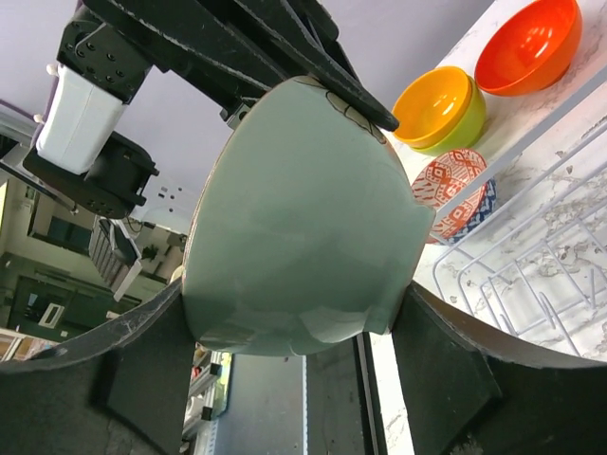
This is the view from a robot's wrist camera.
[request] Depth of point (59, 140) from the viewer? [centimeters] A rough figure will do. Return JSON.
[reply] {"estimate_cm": 38}
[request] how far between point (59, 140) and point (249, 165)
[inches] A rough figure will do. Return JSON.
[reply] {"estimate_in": 14}
